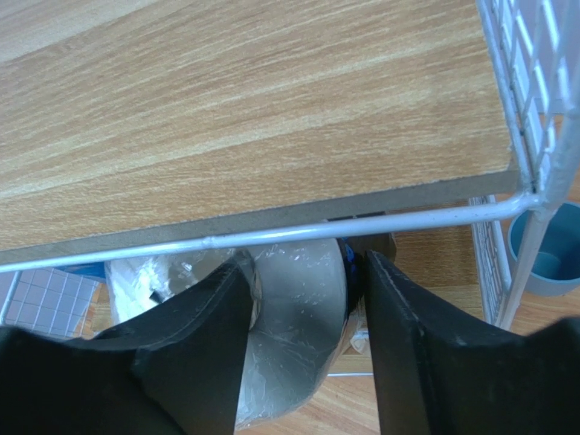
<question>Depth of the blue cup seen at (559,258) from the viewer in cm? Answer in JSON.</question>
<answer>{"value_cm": 40.0}</answer>
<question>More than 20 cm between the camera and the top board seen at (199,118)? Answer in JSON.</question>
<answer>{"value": false}</answer>
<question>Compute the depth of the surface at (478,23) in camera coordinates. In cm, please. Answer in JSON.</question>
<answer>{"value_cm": 8.0}</answer>
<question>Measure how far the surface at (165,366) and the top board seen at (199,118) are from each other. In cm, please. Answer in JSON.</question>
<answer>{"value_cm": 6.5}</answer>
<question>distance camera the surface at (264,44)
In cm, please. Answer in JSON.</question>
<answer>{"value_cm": 10.7}</answer>
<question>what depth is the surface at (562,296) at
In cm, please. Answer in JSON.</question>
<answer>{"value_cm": 39.9}</answer>
